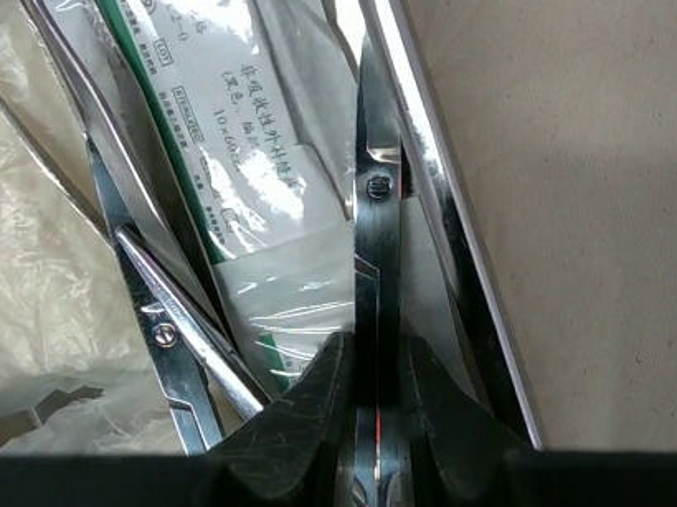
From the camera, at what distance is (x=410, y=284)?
13.4cm

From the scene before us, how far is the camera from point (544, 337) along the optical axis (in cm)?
13.8

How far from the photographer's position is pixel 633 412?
0.14m

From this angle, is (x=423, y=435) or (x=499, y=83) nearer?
(x=423, y=435)

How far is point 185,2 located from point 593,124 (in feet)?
0.27

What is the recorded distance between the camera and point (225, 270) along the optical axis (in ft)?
0.47

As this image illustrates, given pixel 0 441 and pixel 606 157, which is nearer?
pixel 606 157

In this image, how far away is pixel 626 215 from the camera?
12.5 cm

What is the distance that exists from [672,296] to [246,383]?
95mm

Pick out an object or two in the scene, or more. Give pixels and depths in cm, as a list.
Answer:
- scissors (372, 218): 12.9 cm

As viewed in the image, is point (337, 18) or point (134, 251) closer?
point (337, 18)

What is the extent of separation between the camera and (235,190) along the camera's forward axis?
0.14 metres

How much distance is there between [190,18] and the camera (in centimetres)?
12.7

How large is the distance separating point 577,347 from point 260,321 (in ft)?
0.23

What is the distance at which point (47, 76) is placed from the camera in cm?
14.4

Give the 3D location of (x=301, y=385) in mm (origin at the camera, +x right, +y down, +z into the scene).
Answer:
(-6, 22, 109)

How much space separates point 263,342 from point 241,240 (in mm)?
24

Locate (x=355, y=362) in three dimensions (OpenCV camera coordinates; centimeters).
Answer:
(0.4, 2.2, 13.2)
